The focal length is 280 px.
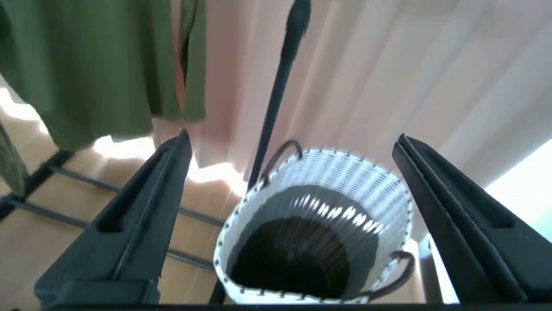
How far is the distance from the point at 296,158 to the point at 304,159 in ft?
0.117

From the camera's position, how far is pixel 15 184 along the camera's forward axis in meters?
0.672

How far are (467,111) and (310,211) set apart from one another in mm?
542

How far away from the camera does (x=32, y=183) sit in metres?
0.936

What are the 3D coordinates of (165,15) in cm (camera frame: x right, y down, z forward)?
(-24.4, -31.3, 61.9)

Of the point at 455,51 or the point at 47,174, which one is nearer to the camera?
the point at 455,51

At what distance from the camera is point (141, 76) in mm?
671

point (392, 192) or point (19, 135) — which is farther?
point (19, 135)

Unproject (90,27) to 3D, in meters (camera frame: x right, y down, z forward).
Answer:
(-0.361, -0.255, 0.544)

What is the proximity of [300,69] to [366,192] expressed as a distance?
15.57 inches

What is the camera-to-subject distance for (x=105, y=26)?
0.557m

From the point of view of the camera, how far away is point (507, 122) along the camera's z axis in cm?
79.6

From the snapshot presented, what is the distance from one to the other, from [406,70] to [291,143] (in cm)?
39.0

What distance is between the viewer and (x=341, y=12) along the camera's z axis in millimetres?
654

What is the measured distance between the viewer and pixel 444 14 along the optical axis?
63.1 cm

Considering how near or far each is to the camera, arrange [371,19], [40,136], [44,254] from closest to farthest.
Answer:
1. [371,19]
2. [44,254]
3. [40,136]

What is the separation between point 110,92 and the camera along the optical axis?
64.3cm

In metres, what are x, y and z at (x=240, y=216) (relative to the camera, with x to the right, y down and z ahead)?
(-0.070, 0.121, 0.572)

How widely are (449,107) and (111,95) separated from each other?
0.894 metres

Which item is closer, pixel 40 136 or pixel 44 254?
pixel 44 254

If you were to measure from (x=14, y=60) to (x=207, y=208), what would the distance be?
67.9 cm

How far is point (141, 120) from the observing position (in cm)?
72.6

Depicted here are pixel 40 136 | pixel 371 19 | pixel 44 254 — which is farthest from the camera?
pixel 40 136
